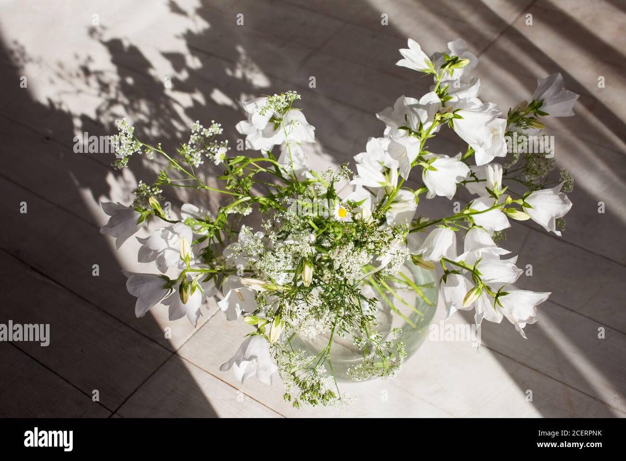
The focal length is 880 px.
Depth of the small white flower cluster at pixel (124, 143) from the viewer? -> Looks like 75.0 cm.
Depth of the bouquet of white flowers at pixel (353, 227) from the viewer? -> Looks like 68.3 cm.
Depth of the round glass vase at pixel (385, 322) from the viewer? -> Looks like 89.7 cm.
Depth of the spot at pixel (112, 373) from the viewer? -> Looks like 99.0 cm.
Depth of the spot at pixel (12, 230) from the viewer? -> Looks like 115.3 cm.
Depth of the spot at pixel (391, 314) from the viewer? -> Looks like 90.2 cm.
